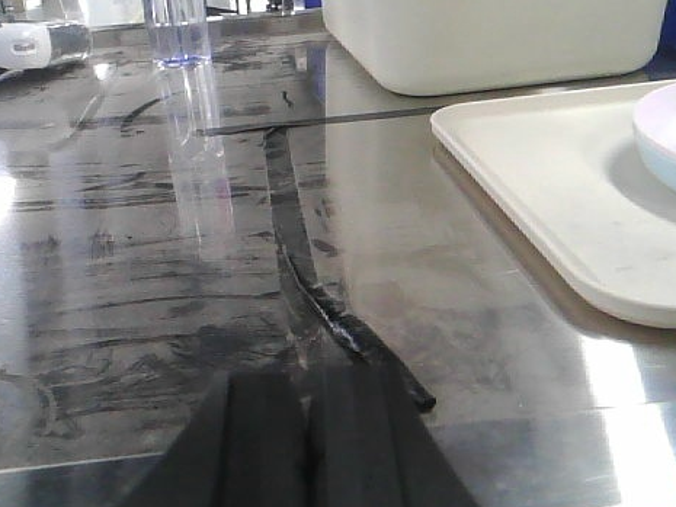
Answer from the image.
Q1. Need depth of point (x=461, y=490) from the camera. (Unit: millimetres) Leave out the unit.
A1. 83

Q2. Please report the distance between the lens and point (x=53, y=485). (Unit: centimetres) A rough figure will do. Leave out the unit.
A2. 19

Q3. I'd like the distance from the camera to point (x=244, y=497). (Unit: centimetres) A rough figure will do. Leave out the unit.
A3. 8

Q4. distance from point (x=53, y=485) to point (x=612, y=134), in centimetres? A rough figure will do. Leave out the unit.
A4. 37

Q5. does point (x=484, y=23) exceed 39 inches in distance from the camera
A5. No.

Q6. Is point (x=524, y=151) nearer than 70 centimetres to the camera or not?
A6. Yes.

